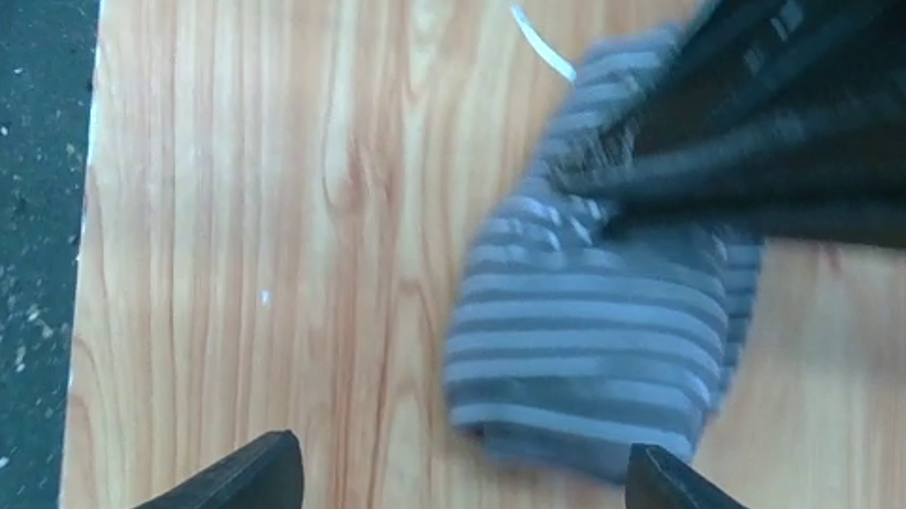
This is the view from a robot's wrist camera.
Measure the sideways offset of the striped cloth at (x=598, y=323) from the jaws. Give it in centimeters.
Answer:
Something like 2.9 centimeters right.
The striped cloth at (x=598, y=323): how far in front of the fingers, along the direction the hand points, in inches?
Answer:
1.5 inches.
